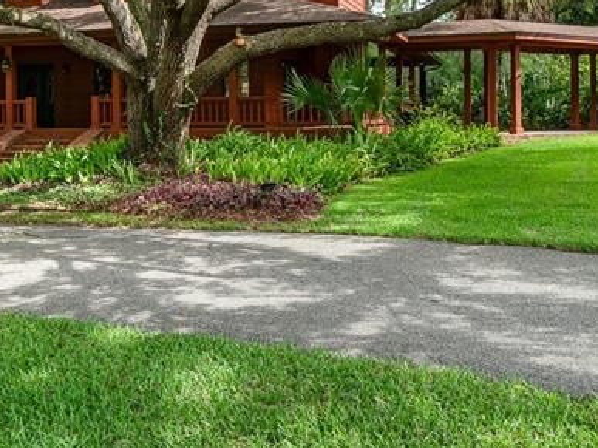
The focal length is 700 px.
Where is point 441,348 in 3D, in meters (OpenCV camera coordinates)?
(0.77, 0.64, 3.86)

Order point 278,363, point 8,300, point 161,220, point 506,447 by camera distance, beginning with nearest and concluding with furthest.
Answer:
point 506,447
point 278,363
point 8,300
point 161,220

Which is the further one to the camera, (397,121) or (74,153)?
(397,121)

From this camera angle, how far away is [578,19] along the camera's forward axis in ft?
91.3

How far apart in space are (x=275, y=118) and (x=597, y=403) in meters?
12.7

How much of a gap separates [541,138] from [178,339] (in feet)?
46.5

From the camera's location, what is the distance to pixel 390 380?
3361mm

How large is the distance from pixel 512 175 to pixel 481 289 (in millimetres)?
5746

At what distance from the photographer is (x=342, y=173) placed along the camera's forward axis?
33.1 feet

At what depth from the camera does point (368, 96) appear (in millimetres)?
12137

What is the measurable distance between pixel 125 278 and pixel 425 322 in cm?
248

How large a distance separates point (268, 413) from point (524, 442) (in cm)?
103

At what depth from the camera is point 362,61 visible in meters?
12.5

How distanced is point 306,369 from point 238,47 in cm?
742

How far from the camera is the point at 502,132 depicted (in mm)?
18358

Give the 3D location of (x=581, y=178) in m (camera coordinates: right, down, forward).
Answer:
(4.00, -0.67, 9.73)

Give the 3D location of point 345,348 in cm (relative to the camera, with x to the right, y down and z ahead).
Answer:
(26, 64, 390)

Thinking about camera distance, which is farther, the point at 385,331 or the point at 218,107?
the point at 218,107

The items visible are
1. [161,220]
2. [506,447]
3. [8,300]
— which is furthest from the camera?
[161,220]

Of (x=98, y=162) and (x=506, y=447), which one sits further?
(x=98, y=162)

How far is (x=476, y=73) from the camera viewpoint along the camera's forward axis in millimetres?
29403

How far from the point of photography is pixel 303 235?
7226 mm

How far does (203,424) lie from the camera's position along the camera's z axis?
3.02 metres
